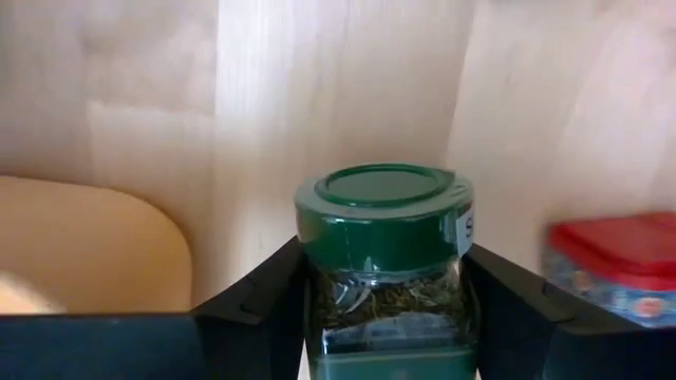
Would pixel (615, 159) be farther from the viewpoint than the green-capped jar at (382, 253)? Write 1 for yes and 0 for no.
1
Quick check: how far is the green-capped jar at (382, 253) from pixel (129, 82)? Use mm.
124 mm
What is the depth value of pixel (166, 99)? Use mm.
136 mm
Work out how far pixel (615, 159) is from pixel (488, 291). Use mm.
121 mm
I want to know how far pixel (323, 198) is from the camera. Use mm.
83 mm
Can you tell how far pixel (542, 167) is from the camera? Use mm.
153 mm
How far does the camera sit from pixel (640, 260)? Use mm.
115 mm
